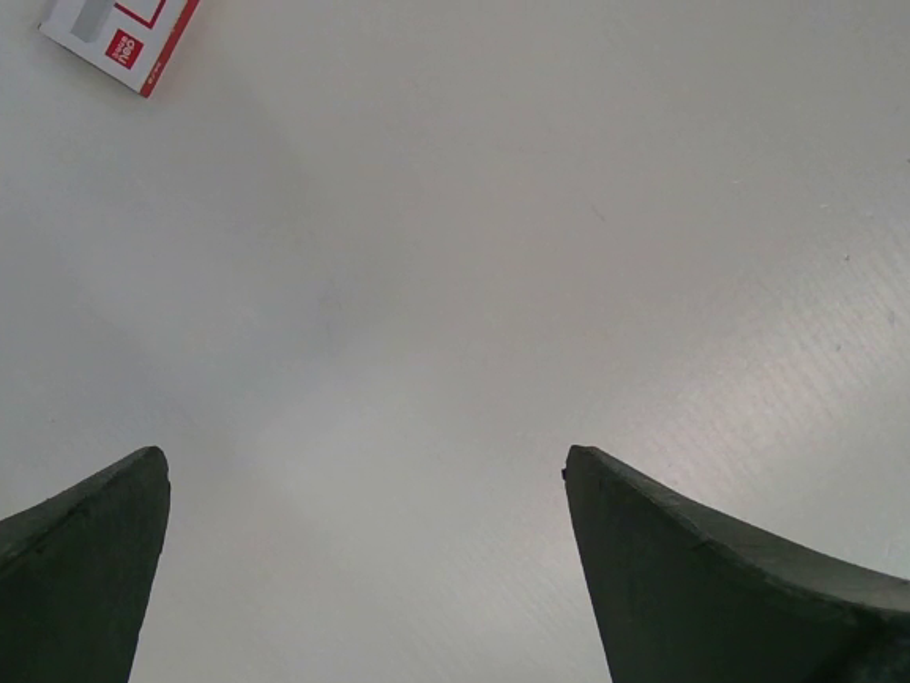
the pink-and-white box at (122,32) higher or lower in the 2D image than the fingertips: higher
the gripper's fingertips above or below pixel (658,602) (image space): above
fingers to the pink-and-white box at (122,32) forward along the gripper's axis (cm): 15.5
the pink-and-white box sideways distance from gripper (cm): 8.3 to the left
